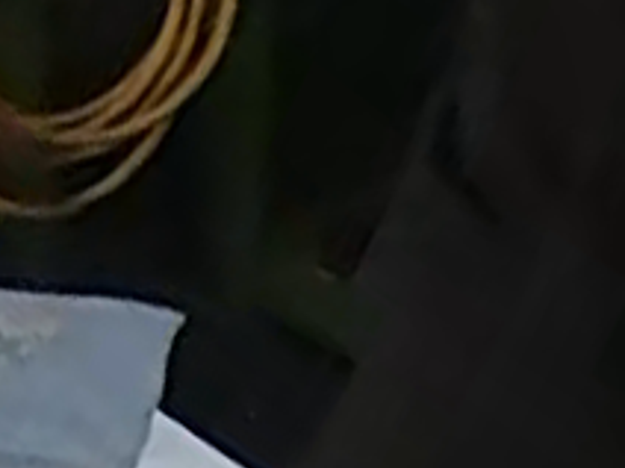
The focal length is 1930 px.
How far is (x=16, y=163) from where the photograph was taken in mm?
1770

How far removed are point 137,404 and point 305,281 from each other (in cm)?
148.8

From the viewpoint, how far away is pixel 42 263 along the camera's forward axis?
2.117m

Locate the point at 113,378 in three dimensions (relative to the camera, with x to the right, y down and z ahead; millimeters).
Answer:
(-81, 59, 777)

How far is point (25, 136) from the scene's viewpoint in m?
1.755

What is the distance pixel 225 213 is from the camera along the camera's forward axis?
2.277m

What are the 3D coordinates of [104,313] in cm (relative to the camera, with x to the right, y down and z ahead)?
(-8.8, 3.4, 81.1)

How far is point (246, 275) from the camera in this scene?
2.280 metres

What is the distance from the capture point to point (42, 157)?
1.798 meters

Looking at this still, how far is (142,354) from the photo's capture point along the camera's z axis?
79.7 centimetres

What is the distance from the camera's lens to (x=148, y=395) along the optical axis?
782mm

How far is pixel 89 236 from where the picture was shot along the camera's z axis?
2.171 meters

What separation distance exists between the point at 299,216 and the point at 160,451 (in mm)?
1568

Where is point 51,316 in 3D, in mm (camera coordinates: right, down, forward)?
(-110, 35, 810)
